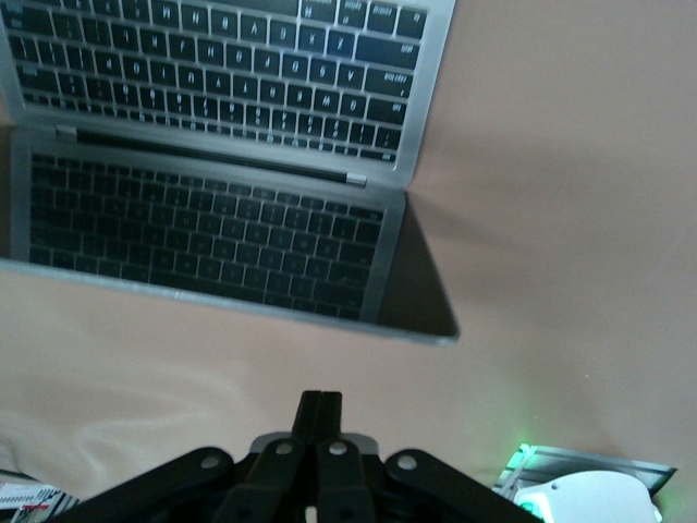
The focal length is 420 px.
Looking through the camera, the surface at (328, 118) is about 29.9cm away.
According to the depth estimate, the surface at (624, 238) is 34.7cm from the camera.
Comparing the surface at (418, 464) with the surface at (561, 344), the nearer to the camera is the surface at (418, 464).
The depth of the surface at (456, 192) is 33.3cm.
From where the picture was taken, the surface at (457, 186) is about 33.0cm away.
